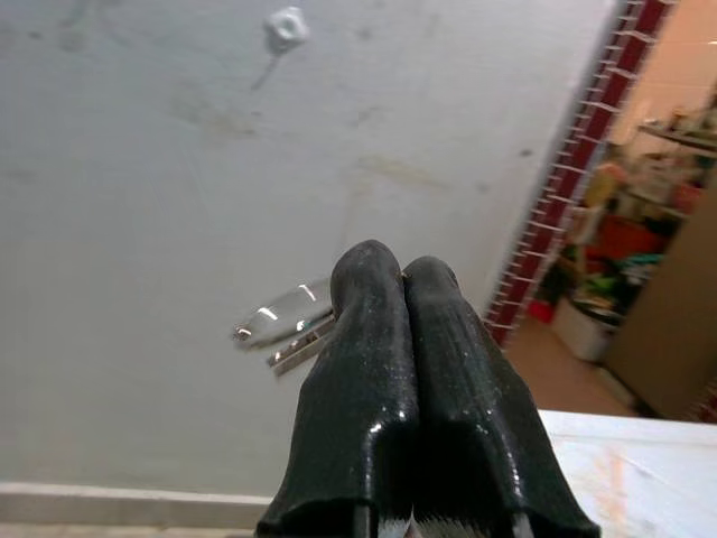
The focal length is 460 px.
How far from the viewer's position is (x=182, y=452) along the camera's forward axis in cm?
87.5

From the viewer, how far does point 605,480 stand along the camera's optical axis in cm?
30.2

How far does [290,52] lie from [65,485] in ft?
2.894

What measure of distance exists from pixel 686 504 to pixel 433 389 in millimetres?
351

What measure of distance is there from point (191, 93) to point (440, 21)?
1.221 feet

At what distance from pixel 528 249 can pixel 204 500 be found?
2.655ft

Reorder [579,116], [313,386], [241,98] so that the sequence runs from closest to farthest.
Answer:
[313,386] → [241,98] → [579,116]

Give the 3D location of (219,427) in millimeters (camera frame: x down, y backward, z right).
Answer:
(307, -863, -265)

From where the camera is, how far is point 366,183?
73.2 centimetres

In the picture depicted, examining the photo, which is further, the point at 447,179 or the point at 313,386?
the point at 447,179

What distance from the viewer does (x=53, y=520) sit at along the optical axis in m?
0.874

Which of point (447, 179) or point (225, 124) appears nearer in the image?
point (225, 124)

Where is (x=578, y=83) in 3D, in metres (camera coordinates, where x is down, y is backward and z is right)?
(-0.306, -0.758, 0.369)

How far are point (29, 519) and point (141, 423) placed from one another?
0.297 m

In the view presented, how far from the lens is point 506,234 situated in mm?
835

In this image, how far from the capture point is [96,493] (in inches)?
34.38

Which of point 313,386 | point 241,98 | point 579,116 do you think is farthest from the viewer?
point 579,116

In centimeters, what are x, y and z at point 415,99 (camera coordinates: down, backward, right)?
(-25.8, -70.3, 8.7)

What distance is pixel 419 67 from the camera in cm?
68.2

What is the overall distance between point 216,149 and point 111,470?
0.653m

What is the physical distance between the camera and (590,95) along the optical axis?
29.78 inches

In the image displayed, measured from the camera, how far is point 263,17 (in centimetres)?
60.2

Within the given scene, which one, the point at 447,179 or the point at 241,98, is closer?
the point at 241,98
